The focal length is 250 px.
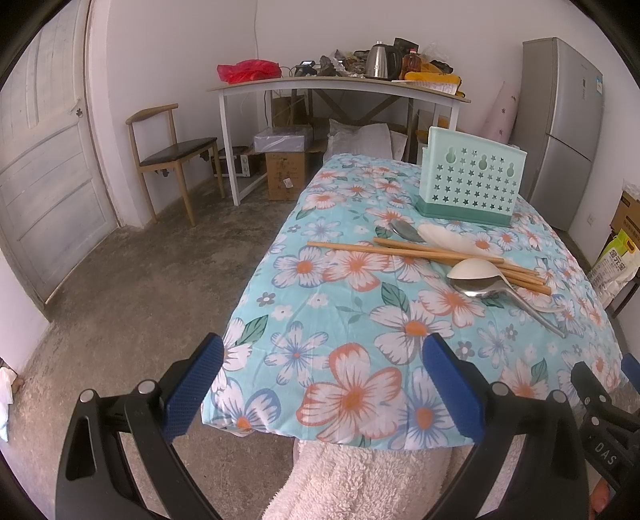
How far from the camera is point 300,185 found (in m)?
1.351

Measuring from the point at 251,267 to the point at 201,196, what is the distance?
35.00 inches

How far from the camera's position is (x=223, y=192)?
1.459 metres

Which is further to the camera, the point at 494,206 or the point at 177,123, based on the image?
the point at 177,123

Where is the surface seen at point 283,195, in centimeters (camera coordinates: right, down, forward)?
(-21.6, -43.6, 140.2)

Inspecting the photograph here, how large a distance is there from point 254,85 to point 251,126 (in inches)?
49.86

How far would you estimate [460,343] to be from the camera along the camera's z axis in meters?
0.173

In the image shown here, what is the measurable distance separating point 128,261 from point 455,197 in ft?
4.619

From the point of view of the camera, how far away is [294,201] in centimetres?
142.1

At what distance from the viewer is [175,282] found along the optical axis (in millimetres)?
922

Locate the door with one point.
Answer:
[44, 172]

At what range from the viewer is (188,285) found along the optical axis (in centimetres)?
90.8

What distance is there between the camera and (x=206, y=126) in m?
1.508

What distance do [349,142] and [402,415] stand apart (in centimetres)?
147.0

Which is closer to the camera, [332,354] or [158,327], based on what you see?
[332,354]

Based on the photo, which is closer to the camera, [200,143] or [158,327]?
[158,327]

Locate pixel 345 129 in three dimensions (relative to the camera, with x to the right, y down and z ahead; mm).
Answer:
(156, -891, 1383)

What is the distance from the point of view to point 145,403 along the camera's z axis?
5.3cm
